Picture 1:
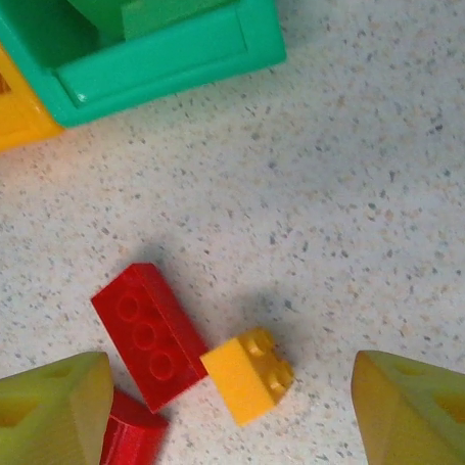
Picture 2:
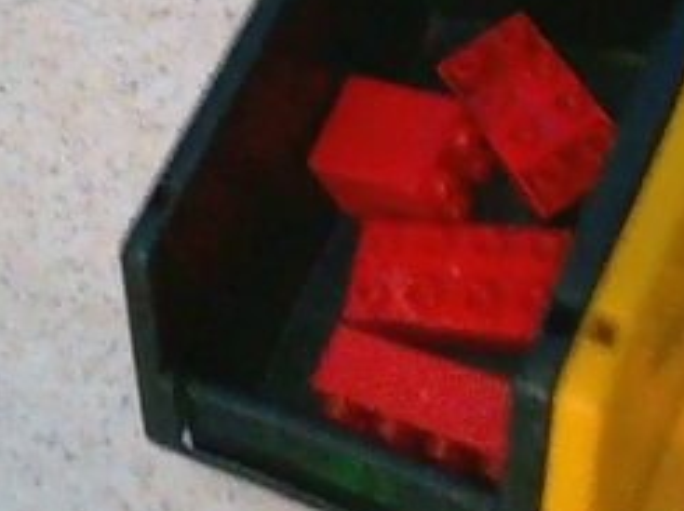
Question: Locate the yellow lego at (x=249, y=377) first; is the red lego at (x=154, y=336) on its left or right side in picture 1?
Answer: Left.

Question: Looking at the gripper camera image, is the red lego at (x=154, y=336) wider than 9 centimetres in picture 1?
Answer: No.

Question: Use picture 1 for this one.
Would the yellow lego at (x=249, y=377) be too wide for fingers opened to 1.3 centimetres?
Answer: Yes.

